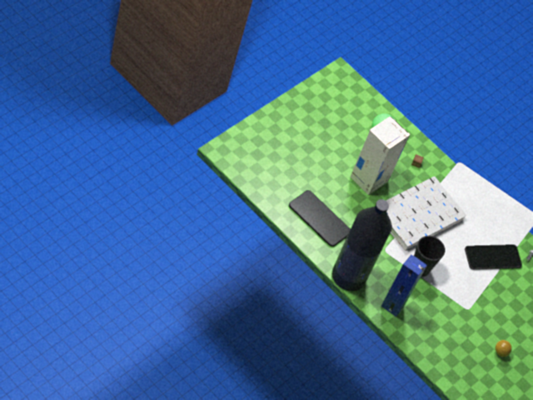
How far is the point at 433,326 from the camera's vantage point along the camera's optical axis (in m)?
3.493

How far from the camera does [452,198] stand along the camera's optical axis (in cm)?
369.2

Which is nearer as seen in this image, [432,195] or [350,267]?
[350,267]

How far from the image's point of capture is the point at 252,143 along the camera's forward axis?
145.43 inches

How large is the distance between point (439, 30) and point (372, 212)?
2108 millimetres

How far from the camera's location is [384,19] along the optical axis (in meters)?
5.238

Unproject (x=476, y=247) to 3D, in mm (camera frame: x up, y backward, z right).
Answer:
(-120, -3639, 527)

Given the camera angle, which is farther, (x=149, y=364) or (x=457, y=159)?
(x=457, y=159)

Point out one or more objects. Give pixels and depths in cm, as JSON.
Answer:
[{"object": "box", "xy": [403, 285], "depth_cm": 338.7}, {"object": "bottle", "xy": [362, 247], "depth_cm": 334.6}]

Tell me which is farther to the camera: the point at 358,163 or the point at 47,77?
the point at 47,77

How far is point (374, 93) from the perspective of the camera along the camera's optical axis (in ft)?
12.693

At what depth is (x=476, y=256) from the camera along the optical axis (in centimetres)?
362.5

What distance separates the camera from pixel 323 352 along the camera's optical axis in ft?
14.472

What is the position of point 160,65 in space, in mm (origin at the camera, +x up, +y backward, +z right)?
(430, -4636, -339)

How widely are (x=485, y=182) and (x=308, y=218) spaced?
0.508m

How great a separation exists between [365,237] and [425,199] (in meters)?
0.409

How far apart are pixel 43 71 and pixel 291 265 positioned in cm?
105.9

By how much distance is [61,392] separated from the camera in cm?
416.3
